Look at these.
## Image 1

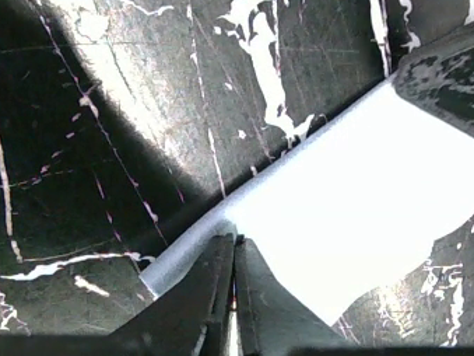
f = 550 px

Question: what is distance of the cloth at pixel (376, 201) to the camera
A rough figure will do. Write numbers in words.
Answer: Seventeen centimetres.

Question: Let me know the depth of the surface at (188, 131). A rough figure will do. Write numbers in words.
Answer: Thirteen centimetres.

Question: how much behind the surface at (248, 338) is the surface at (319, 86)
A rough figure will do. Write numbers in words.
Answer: Seven centimetres.

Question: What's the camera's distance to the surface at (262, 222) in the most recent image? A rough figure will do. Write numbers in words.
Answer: Fifteen centimetres.

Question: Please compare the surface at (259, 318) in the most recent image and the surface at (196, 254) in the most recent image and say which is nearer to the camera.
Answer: The surface at (259, 318) in the most recent image.

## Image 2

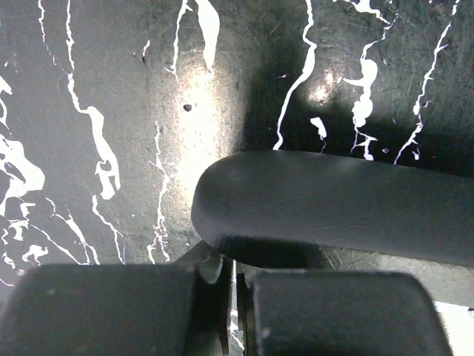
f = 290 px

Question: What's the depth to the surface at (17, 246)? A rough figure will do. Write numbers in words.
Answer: Nineteen centimetres.

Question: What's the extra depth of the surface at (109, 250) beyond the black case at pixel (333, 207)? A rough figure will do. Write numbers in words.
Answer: Ten centimetres.

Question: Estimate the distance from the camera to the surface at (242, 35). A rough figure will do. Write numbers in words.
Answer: Twelve centimetres.

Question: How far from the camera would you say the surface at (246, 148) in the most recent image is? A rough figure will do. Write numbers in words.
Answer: Fourteen centimetres.

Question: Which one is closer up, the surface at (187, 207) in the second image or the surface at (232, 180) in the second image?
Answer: The surface at (232, 180) in the second image.

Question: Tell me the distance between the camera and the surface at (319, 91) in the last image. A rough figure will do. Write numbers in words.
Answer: Thirteen centimetres.

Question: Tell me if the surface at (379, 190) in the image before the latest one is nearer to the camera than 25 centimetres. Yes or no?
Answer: Yes.

